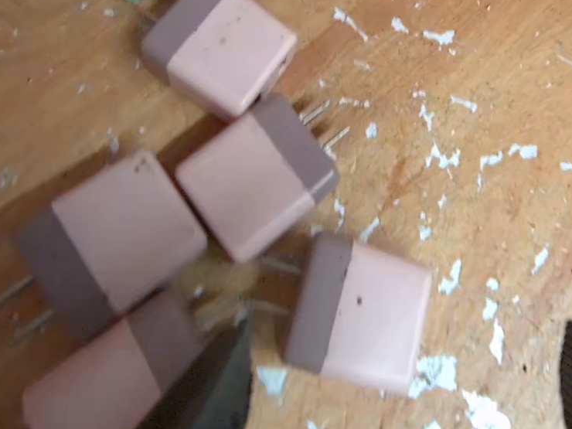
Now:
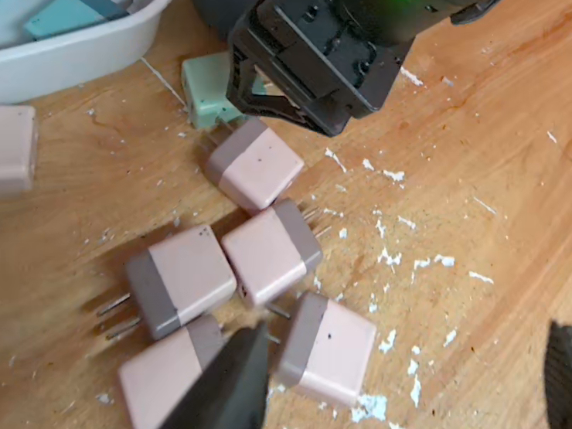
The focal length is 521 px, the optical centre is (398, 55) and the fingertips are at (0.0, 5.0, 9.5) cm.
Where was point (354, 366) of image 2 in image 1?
[402, 331]
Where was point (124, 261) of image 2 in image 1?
[16, 227]
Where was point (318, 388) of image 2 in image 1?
[349, 378]
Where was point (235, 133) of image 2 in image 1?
[179, 3]
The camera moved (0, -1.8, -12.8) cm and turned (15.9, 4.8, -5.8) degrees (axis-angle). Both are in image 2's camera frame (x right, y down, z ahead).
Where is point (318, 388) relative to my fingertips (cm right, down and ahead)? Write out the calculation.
Match in image 1: (349, 378)
Lens distortion: small
With the camera's turn undone = (349, 378) rotated by (-15.9, -4.8, 5.8) degrees = (235, 624)
Parallax in y = 624 − 388 = 236 px
Pixels from centre = 624 − 55 = 569 px
Depth = (focal length × move down − pixels from centre × move ahead) / parallax = (521 × (-1.8) − 569 × (-12.8)) / 236 = (-937.8 − (-7283.2)) / 236 = 6345.4 / 236 = 26.9 cm
Right of the camera ≈ -4.2 cm
Down from the camera ≈ 16.2 cm
Offset = (right, down, depth) − fingertips = (-4.2, 16.2, 26.9) − (0.0, 5.0, 9.5) = (-4.2, 11.2, 17.4) cm
Between the fingers? no
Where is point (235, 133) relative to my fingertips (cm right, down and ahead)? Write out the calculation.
Match in image 1: (179, 3)
Lens distortion: small
With the camera's turn undone = (179, 3) rotated by (-15.9, -4.8, 5.8) degrees = (123, 124)
Parallax in x = 123 − 235 = -112 px
Pixels from centre = 123 − 398 = -275 px
Depth = (focal length × move right − pixels from centre × move ahead) / parallax = (521 × 0 − (-275) × (-12.8)) / (-112) = (0 − 3520) / (-112) = -3520 / (-112) = 31.4 cm
Right of the camera ≈ -9.9 cm
Down from the camera ≈ 4.4 cm
Offset = (right, down, depth) − fingertips = (-9.9, 4.4, 31.4) − (0.0, 5.0, 9.5) = (-9.9, -0.6, 21.9) cm
Between the fingers? no
